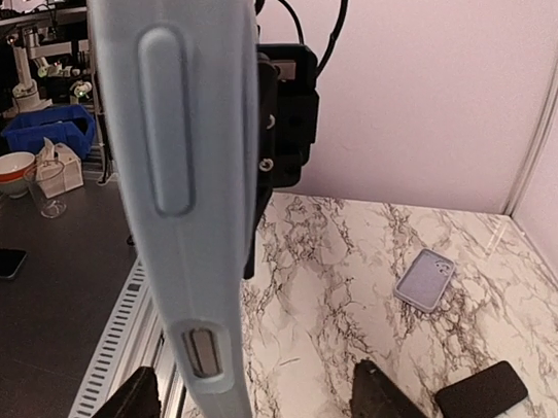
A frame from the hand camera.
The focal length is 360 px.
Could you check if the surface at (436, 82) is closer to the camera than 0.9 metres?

yes

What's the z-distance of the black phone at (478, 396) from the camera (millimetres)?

380 millimetres

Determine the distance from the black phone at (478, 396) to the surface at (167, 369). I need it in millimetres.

409 millimetres

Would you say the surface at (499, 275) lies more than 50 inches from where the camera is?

no

